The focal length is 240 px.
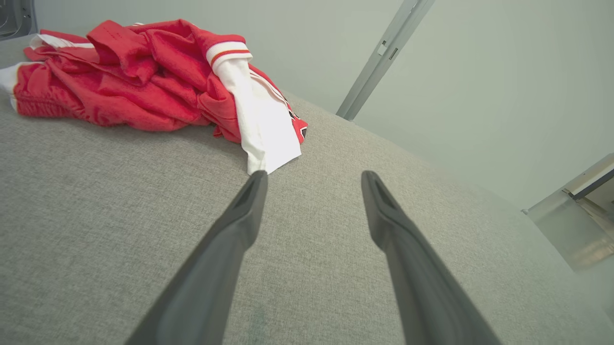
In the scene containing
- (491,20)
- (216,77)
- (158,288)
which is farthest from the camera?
(491,20)

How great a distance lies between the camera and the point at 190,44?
0.701 ft

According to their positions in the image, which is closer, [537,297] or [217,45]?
[217,45]

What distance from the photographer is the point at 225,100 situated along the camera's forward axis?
0.666 feet

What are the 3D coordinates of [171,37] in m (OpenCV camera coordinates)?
(-0.121, -0.114, 0.205)

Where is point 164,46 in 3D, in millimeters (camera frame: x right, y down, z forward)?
(-125, -104, 201)

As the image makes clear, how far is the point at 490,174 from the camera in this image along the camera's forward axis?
93.0 cm

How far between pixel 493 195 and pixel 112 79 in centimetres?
72.4

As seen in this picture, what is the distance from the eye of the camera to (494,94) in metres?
0.738

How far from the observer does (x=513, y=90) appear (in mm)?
726

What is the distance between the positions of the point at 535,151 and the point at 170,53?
1175 millimetres

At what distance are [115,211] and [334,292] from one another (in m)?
0.180

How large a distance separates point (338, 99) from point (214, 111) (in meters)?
0.620

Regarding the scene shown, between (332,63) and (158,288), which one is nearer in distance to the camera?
(158,288)

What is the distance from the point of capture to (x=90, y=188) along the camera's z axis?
0.552ft

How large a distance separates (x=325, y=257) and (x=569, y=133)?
1.113 meters

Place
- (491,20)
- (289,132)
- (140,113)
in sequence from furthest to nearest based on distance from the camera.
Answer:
(491,20)
(289,132)
(140,113)

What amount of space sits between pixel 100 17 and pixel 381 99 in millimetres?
882

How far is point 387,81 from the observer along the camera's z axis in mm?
737

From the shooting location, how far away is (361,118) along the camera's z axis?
82.2 centimetres

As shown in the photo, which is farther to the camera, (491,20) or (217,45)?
(491,20)

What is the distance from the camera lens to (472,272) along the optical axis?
284mm

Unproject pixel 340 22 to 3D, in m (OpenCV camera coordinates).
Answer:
(0.092, -0.388, 0.632)
